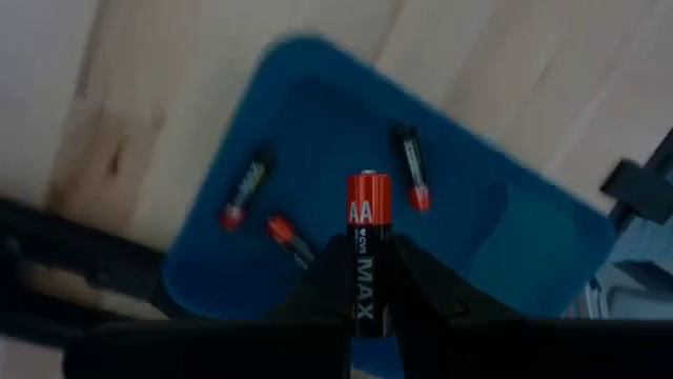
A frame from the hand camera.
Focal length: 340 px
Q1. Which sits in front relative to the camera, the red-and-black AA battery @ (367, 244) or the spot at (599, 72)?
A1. red-and-black AA battery @ (367, 244)

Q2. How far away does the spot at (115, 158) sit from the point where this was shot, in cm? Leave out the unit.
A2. 18.8

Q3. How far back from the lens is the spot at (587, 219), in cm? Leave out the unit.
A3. 24.1

